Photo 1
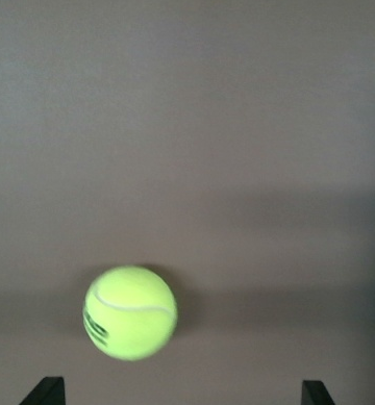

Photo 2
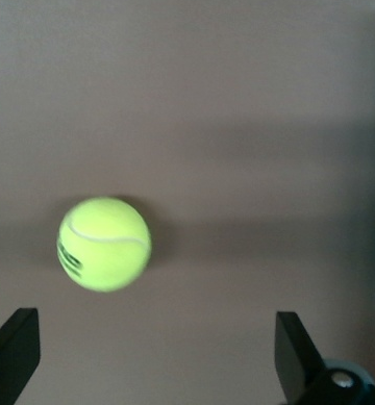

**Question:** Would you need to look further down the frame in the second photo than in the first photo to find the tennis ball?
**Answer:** No

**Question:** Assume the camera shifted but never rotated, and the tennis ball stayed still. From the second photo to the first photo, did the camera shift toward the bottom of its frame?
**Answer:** No

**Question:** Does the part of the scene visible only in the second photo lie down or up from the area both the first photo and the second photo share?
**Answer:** Down

